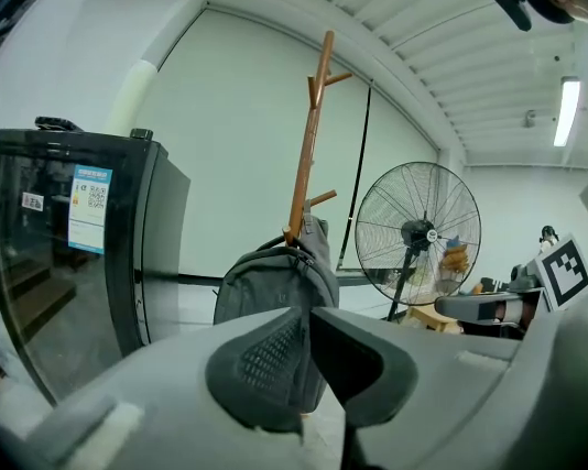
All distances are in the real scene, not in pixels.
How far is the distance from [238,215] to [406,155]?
79.51 inches

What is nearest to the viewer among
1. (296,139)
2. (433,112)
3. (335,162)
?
(296,139)

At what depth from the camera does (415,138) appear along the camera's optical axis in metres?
1.70

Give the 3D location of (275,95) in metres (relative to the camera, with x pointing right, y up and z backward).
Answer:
(-0.146, 1.018, -0.988)

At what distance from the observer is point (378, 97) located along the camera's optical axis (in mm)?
1347

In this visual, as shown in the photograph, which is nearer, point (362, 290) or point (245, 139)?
point (245, 139)

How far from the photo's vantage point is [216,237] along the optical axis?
3.382ft

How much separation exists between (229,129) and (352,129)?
1.05 meters

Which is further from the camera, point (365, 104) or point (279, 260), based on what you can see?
point (365, 104)

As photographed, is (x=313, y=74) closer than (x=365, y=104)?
Yes

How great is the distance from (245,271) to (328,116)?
1388mm

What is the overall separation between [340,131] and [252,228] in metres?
1.08

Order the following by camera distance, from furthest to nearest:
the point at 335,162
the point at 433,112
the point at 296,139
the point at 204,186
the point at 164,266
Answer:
1. the point at 433,112
2. the point at 335,162
3. the point at 296,139
4. the point at 204,186
5. the point at 164,266

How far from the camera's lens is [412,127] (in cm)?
164.3

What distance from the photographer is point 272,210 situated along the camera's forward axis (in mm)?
1146

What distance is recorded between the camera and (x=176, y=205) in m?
0.39

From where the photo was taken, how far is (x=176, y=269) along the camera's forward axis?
1.653 ft

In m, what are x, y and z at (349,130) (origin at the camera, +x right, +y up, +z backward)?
(0.486, 0.930, -1.272)

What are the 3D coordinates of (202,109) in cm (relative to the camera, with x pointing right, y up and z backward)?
(-60.0, 79.4, -83.4)

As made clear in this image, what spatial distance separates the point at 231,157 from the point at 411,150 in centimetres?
209.6

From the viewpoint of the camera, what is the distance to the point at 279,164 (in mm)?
1102

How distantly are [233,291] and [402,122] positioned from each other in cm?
241.0

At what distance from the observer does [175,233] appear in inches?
16.80
